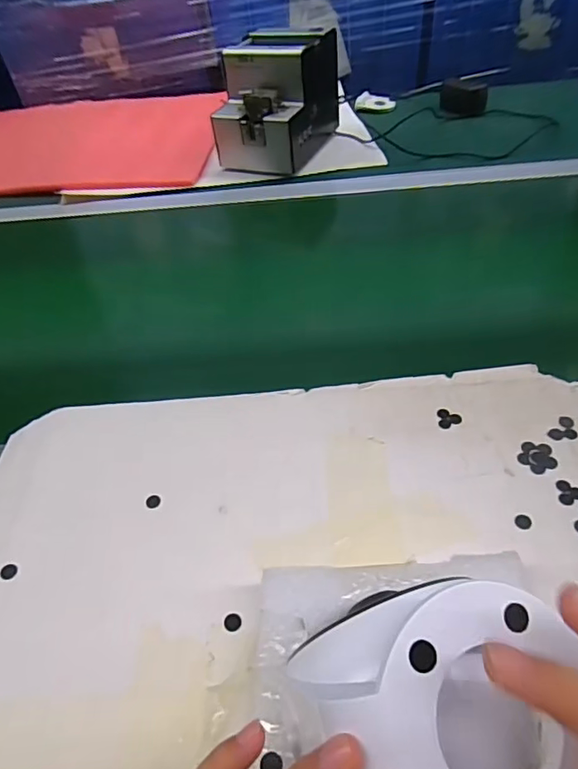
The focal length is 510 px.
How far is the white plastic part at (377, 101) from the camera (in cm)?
91.7
